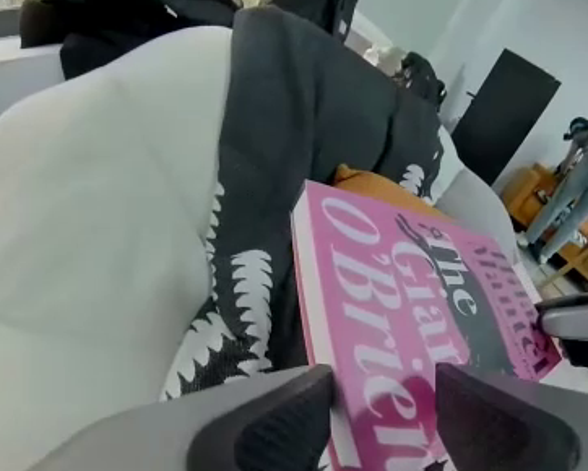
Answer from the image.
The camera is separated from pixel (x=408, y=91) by 46.3 centimetres.
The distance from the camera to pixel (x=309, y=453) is 7.6 centimetres.
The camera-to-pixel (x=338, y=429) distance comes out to 8.4 centimetres.
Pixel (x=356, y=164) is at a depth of 42.0 centimetres.
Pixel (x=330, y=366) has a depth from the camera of 9.3 centimetres.
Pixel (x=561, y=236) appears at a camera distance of 106.7 centimetres.
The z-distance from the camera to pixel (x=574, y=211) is 96.0 centimetres.
